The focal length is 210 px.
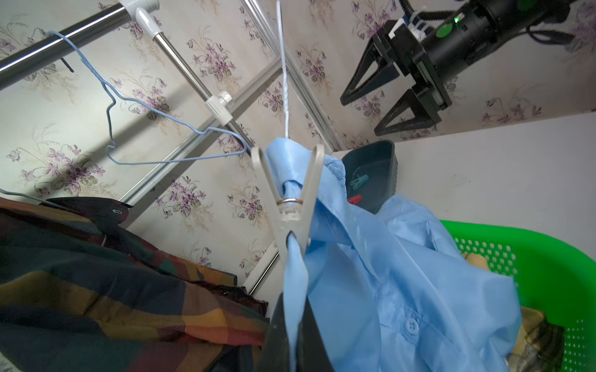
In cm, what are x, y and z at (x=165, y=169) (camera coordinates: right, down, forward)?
(-31.6, -3.1, 51.3)

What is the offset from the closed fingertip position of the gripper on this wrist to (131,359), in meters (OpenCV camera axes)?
(-0.135, 0.086, 0.077)

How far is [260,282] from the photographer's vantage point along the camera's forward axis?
590 mm

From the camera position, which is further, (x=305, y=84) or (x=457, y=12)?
(x=305, y=84)

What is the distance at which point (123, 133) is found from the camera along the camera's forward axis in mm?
510

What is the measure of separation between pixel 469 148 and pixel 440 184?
0.374 feet

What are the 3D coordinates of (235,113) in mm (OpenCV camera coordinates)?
(-192, -211, 675)

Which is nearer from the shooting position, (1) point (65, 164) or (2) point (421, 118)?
(2) point (421, 118)

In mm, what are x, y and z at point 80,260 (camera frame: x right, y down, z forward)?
(-195, 66, 190)

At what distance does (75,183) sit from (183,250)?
270mm

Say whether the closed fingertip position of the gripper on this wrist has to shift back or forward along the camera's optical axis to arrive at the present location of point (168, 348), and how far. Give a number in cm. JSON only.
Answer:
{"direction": "forward", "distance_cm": 10.7}

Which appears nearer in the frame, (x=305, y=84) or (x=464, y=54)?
(x=464, y=54)

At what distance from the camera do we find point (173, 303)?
10.15 inches

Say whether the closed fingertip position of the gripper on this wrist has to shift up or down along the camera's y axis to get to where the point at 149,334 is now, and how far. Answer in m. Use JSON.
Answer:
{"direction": "down", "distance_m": 0.088}

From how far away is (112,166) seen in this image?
495mm

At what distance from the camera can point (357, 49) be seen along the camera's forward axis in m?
0.615

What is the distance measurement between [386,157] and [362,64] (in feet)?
1.304

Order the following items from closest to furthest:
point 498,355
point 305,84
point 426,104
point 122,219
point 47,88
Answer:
point 498,355 → point 426,104 → point 122,219 → point 47,88 → point 305,84

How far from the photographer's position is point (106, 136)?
0.491 metres

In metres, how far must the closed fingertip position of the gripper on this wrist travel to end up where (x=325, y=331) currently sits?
0.050

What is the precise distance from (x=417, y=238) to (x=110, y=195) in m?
0.634

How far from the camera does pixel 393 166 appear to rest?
513 mm

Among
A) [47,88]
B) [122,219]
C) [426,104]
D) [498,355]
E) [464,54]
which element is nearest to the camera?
[498,355]

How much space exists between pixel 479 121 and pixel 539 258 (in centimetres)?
46.7

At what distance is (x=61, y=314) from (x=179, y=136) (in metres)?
0.490

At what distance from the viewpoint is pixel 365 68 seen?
26.9 centimetres

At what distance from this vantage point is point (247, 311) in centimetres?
33.0
